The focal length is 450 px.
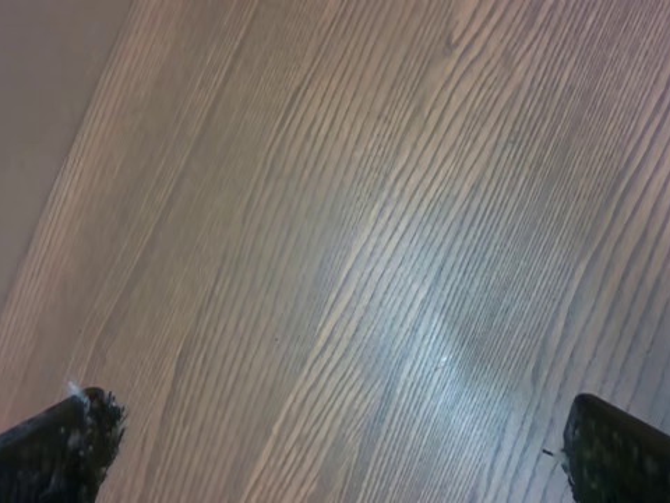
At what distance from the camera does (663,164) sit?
317mm

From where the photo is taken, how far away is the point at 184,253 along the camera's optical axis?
459mm

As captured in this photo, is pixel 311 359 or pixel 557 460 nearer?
pixel 557 460

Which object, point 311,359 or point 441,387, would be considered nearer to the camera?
point 441,387

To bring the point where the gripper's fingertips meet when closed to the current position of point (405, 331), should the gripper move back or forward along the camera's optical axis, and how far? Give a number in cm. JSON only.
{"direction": "forward", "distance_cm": 27.4}

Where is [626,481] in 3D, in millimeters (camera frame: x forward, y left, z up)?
(79, -52, -41)

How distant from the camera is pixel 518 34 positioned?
367 mm

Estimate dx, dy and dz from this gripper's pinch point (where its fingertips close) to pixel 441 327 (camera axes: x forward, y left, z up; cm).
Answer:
(26.4, -8.3, -2.6)

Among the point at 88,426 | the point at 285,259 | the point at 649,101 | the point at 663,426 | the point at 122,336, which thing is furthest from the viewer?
the point at 122,336

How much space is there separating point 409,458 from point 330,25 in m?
0.393

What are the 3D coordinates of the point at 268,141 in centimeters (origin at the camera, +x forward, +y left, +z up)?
(44.0, 6.4, 10.6)

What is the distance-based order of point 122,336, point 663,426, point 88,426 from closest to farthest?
1. point 88,426
2. point 663,426
3. point 122,336

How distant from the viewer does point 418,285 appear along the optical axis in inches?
14.57

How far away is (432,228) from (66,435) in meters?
0.326

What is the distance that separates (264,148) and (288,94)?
0.189 ft

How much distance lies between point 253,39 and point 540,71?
0.920 feet

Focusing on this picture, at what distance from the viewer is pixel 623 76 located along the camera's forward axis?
1.096 feet

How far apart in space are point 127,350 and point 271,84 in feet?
1.005

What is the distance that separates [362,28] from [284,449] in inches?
15.22

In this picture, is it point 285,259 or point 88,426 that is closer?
point 88,426

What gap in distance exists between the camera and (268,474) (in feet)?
1.298

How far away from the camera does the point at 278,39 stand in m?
0.452

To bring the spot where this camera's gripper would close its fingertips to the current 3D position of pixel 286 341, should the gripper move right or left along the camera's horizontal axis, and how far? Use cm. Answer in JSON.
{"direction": "left", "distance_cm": 4.5}

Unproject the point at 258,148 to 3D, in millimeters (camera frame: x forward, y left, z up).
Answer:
(444, 74, 100)

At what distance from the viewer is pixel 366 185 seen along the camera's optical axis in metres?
0.398

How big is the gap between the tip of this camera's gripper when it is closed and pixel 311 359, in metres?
0.307

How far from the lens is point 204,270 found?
1.470 ft
